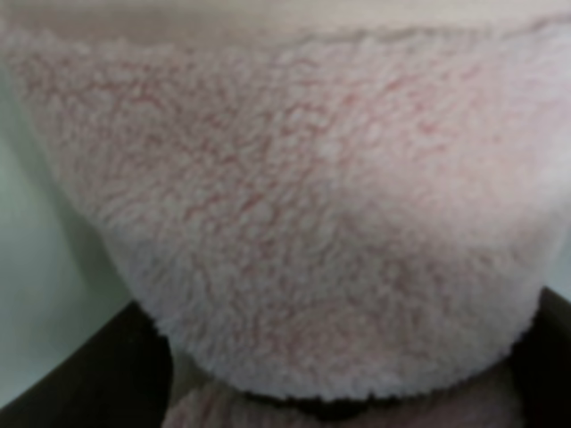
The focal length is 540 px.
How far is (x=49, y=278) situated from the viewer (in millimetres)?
119

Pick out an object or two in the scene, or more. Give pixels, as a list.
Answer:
- fluffy pink towel (303,223)

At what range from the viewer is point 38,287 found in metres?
0.12

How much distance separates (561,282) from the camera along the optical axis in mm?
193

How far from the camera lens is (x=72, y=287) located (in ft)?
0.40

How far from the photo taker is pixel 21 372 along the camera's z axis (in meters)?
0.12

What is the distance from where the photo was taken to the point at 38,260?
4.62 inches

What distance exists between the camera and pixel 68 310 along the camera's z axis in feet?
0.40

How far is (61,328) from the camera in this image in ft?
0.40
